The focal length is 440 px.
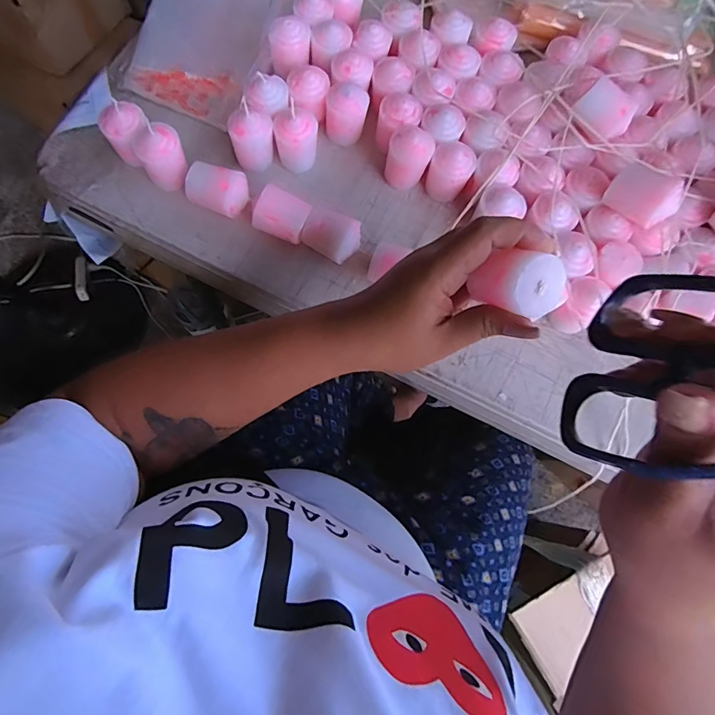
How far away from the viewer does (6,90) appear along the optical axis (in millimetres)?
1137

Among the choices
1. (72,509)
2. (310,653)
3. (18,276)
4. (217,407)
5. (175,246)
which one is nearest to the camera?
(310,653)

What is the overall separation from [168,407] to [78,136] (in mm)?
304

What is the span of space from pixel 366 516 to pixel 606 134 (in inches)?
15.10

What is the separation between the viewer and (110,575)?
169 millimetres

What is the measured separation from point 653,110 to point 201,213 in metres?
0.425

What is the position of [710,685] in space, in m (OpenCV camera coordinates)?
(0.147, 0.138, 0.195)

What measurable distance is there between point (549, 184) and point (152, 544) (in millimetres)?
390

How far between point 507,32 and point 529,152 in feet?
0.438

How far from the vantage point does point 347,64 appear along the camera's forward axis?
0.393 meters

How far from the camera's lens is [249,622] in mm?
186

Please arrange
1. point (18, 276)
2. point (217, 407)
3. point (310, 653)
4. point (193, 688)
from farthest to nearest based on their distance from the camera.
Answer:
point (18, 276) > point (217, 407) > point (310, 653) > point (193, 688)

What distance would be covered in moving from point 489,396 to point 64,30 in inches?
49.37

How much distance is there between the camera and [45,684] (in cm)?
13.7

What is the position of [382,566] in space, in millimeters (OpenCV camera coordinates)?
(13, 122, 257)

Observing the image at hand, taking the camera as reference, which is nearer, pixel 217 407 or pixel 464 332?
pixel 464 332

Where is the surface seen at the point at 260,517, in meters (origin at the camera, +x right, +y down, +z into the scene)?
(-0.052, 0.086, 0.232)

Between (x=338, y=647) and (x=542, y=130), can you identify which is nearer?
(x=338, y=647)

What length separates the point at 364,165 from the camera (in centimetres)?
42.3

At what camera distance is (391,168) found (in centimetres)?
40.3

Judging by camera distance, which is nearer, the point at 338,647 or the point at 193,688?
the point at 193,688

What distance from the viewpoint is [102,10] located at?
1.029 metres

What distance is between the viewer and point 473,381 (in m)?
0.377
